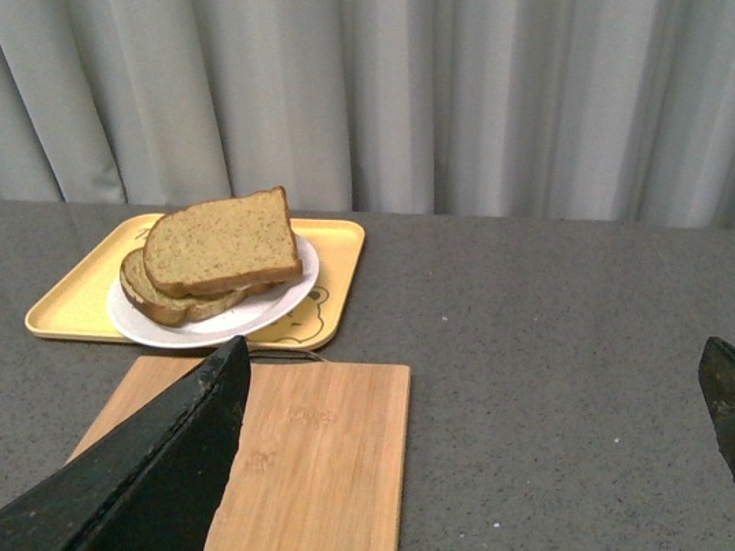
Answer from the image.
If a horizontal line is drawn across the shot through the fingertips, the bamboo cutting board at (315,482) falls below it.
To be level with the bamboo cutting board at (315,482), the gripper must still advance 16 cm.
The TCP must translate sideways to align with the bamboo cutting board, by 8 cm to the left.
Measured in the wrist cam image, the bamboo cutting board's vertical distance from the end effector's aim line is 27 cm down.
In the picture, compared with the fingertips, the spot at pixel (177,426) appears lower.
